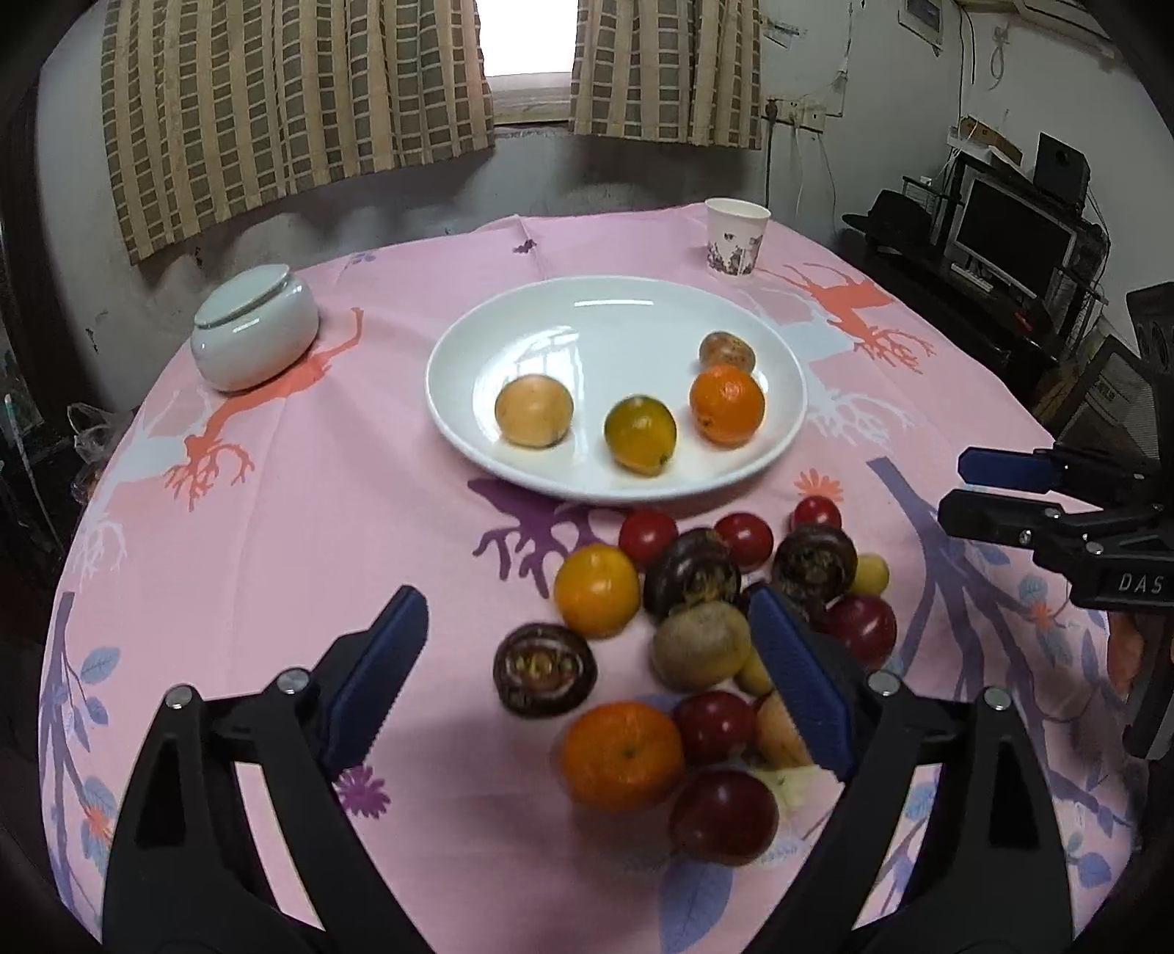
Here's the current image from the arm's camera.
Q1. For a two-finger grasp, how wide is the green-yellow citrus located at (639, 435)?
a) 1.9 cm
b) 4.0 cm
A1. b

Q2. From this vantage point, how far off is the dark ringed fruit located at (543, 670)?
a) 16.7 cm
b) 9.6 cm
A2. a

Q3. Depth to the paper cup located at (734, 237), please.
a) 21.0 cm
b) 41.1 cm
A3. b

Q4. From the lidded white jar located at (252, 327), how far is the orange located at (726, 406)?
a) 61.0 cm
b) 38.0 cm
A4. b

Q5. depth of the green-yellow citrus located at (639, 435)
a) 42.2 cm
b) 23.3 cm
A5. b

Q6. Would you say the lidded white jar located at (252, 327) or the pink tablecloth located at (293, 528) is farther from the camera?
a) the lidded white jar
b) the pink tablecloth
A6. a

